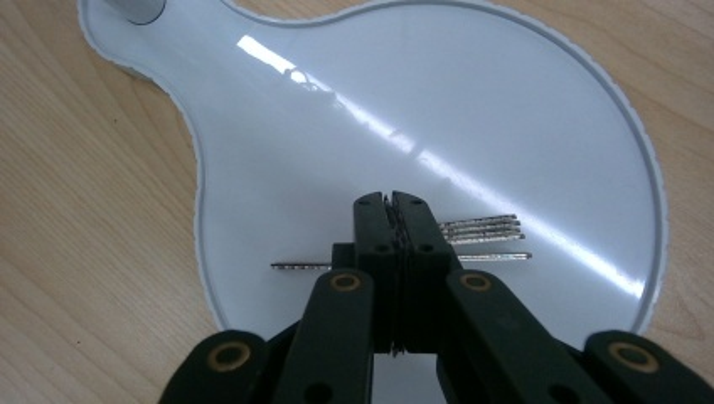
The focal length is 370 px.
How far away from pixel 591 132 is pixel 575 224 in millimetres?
33

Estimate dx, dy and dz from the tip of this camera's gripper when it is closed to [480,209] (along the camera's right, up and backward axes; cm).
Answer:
(3.7, 0.4, -2.2)

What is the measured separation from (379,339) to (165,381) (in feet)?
0.41

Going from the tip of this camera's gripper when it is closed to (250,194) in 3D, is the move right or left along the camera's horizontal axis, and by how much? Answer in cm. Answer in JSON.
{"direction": "left", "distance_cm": 5.1}

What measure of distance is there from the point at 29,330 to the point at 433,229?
0.20m

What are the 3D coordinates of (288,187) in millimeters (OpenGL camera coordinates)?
(-26, 5, -143)

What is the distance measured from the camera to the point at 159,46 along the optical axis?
5.95 inches

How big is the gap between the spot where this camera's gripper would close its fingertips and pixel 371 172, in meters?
0.03

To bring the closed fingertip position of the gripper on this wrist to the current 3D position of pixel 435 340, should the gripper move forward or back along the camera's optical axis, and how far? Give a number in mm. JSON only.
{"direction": "back", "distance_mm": 32}

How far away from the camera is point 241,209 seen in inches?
5.66

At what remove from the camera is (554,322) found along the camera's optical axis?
127mm

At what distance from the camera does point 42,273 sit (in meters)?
0.17

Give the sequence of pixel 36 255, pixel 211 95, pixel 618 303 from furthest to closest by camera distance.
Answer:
1. pixel 36 255
2. pixel 211 95
3. pixel 618 303

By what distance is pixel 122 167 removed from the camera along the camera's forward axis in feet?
0.54

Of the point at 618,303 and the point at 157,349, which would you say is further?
the point at 157,349

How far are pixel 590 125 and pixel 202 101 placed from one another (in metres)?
0.15

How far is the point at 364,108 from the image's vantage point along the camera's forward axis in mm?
141

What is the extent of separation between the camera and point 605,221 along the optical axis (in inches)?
5.01

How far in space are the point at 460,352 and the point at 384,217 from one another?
39 mm

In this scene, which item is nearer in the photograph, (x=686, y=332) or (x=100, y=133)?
(x=686, y=332)

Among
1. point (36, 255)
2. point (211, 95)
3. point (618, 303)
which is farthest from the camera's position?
point (36, 255)

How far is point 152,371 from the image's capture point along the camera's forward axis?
0.523ft

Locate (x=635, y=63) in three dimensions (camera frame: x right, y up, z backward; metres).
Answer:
(0.106, 0.053, -0.138)

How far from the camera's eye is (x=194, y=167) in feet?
0.53

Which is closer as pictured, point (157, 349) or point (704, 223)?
point (704, 223)

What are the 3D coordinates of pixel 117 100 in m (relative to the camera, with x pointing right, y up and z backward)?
(-0.109, 0.046, -0.166)

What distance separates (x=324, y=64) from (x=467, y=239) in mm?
86
